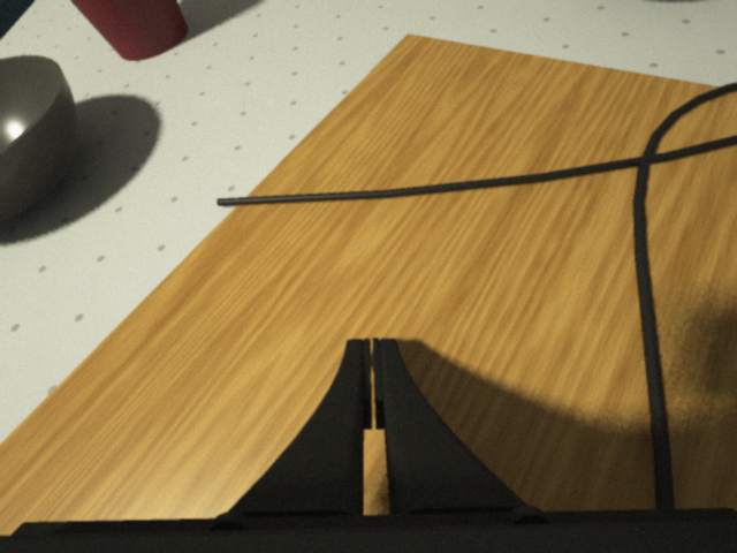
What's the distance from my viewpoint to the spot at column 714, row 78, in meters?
The spot at column 714, row 78 sits about 0.164 m away.
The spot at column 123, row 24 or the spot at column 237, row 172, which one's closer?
Looks like the spot at column 237, row 172.
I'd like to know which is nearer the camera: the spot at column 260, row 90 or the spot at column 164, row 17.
Pretty sure it's the spot at column 260, row 90.
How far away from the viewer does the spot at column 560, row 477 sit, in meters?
Close to 0.097 m.
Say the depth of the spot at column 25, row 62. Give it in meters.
Roughly 0.205 m from the viewpoint.
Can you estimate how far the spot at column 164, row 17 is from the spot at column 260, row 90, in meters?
Estimated: 0.109 m.
